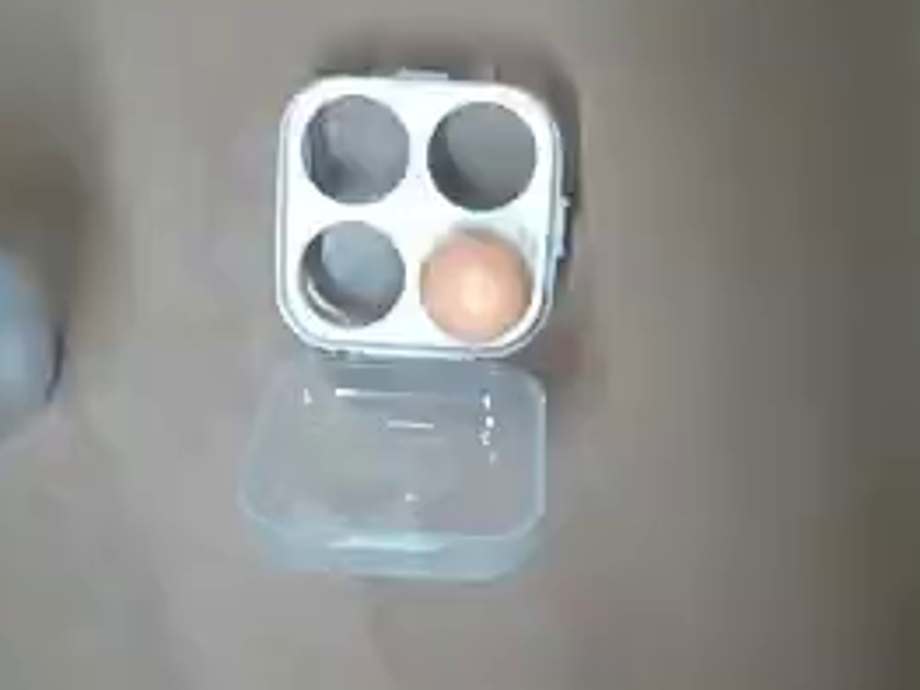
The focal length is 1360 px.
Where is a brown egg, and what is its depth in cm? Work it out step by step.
Position in the image: (470, 278)
Edge pixels: (475, 232), (475, 341)
Apparent size = 341 - 232 = 109 px
True size ≈ 4.0 cm
Depth = focal length · true size / apparent size = 1360 · 4.0 / 109 = 49.9 cm
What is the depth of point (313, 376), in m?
0.557
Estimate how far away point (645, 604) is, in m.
0.573
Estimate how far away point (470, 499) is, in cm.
46.4
